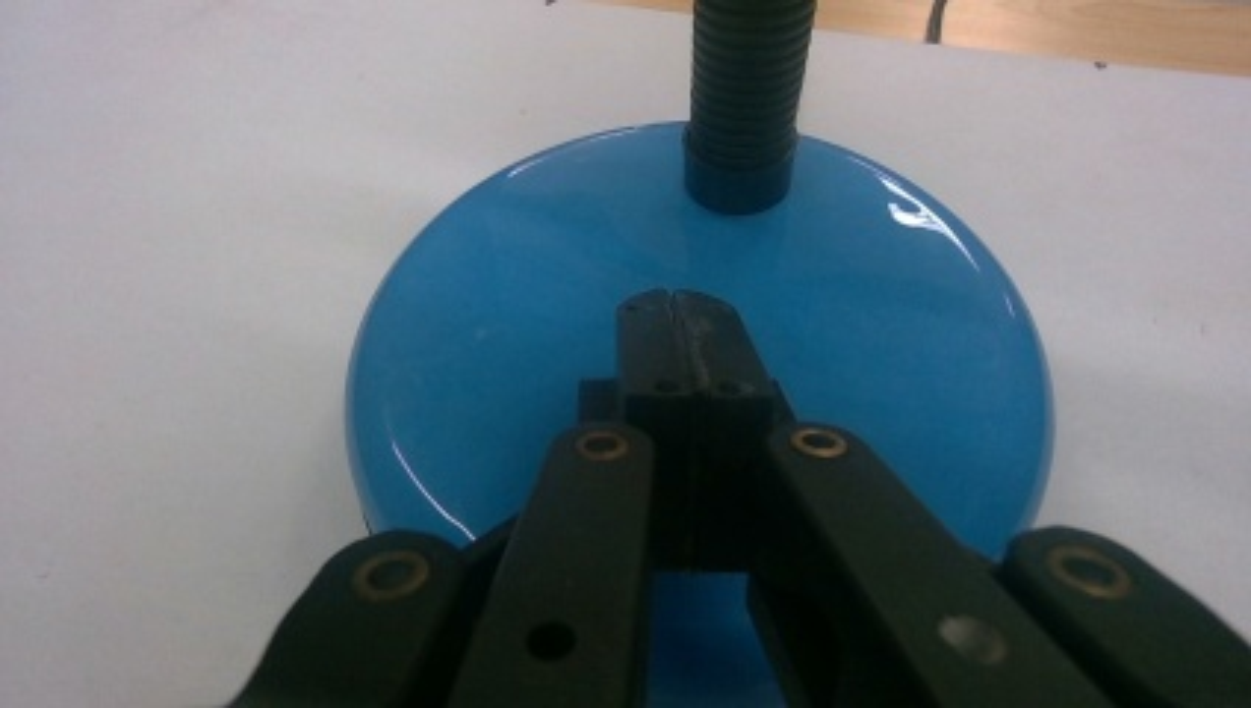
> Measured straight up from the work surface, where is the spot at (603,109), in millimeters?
approximately 0 millimeters
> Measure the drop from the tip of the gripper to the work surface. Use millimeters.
approximately 28 millimeters
